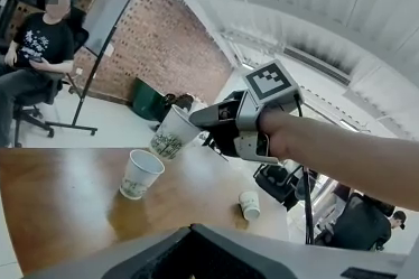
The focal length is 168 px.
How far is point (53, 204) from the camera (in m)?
0.22
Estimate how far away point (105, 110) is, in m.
2.54
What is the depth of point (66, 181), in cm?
27.4
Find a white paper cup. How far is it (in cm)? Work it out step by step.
Location: (141, 174)
Edges: (126, 165), (151, 184)
Span in the image = √((151 − 126)² + (184 − 165)²) = 31 px
Actual span ≈ 6.1 cm
Depth = focal length × actual span / span in the image = 168 × 6.1 / 31 = 33.1 cm
